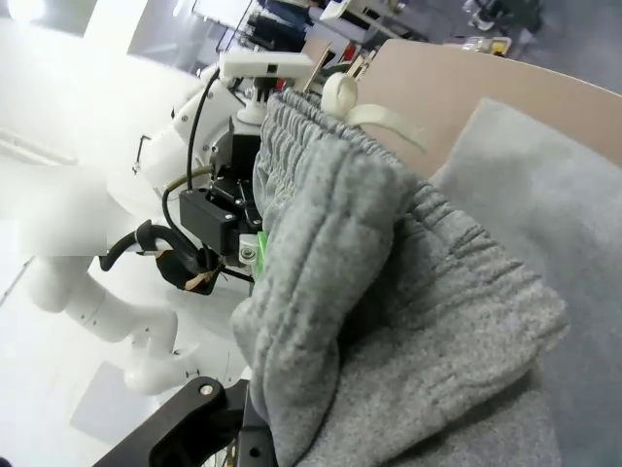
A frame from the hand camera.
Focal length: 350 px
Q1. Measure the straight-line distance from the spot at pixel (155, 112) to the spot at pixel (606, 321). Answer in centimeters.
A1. Approximately 415.1cm.

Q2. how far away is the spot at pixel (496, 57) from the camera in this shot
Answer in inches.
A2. Looks like 11.8in.

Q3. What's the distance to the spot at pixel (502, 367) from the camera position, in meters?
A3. 0.074m, roughly.

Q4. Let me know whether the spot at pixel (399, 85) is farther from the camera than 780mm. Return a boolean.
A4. false

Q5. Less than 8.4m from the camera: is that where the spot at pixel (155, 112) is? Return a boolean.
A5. true

